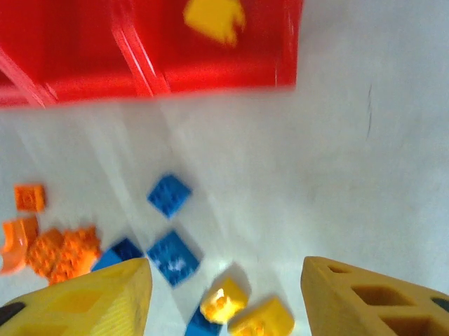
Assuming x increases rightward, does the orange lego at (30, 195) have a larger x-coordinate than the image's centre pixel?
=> No.
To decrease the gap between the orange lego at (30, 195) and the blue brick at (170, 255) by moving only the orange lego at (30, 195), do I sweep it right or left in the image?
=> Right.
